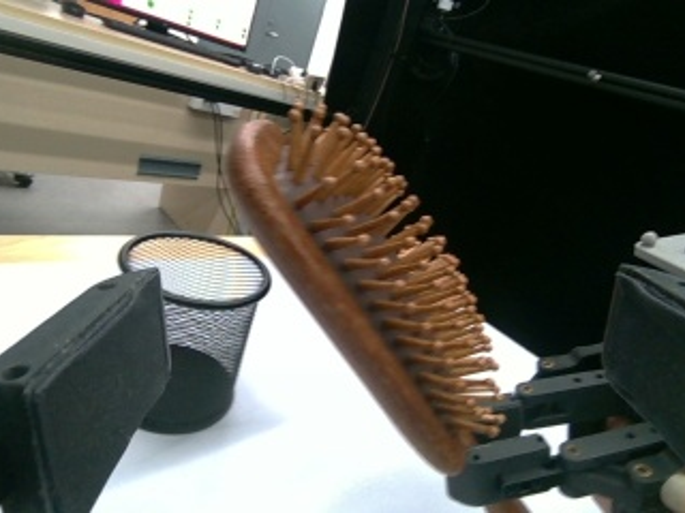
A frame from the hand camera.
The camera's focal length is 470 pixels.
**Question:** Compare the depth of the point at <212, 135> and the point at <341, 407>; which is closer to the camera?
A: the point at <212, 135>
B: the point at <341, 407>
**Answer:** B

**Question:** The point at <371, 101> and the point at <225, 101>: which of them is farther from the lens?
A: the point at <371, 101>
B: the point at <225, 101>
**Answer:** A

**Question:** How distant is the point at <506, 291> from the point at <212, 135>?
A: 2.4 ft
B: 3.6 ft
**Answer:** B

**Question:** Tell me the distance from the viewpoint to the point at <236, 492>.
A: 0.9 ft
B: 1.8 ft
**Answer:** A

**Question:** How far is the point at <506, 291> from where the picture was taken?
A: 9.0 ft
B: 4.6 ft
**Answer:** B

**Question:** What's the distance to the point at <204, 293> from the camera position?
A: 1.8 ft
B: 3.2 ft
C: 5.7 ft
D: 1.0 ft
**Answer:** D

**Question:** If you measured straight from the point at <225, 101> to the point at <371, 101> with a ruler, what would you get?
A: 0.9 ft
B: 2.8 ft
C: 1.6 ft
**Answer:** C

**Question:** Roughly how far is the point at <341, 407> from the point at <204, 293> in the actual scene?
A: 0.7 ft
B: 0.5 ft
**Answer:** B

